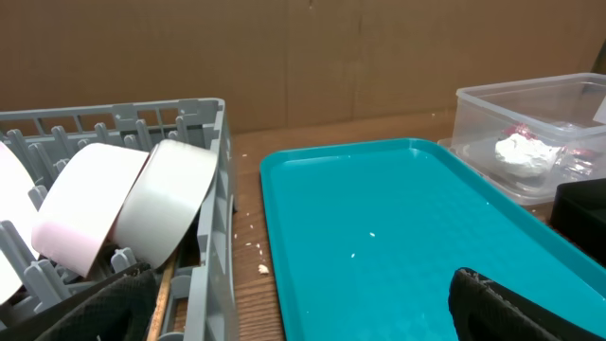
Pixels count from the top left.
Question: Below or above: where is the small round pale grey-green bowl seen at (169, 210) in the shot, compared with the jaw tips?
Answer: Above

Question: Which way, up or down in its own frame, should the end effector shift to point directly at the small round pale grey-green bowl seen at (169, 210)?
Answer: down

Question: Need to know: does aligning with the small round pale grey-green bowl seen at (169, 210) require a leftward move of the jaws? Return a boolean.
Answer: True

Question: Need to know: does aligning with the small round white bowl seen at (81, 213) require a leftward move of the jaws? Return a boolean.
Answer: True

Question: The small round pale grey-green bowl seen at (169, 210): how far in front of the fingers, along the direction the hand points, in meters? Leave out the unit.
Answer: 0.126

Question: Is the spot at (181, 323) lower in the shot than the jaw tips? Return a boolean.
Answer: True

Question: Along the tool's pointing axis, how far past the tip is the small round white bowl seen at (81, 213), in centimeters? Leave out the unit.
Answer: 11.7

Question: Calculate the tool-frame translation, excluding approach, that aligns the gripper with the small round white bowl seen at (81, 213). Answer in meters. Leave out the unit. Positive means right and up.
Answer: [-0.164, -0.055]

